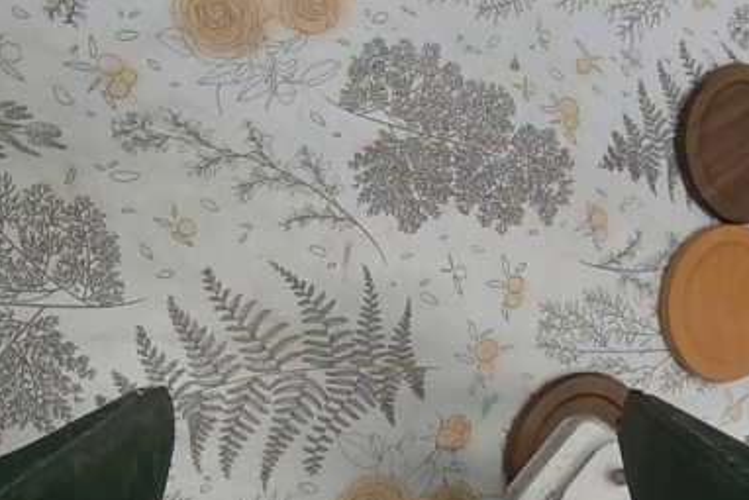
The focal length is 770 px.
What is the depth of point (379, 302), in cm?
36.3
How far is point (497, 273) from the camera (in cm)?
38.6
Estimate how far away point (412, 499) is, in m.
0.38
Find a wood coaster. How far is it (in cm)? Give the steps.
Location: (722, 304)
Endpoints: (724, 226), (724, 379)
Span in pixels = 379 - 226 = 153 px
Real span ~ 8.7 cm
Distance from the camera = focal length * real span / span in pixels = 770 * 8.7 / 153 = 43.8 cm
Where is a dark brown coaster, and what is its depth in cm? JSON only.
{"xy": [583, 393], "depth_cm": 40.2}
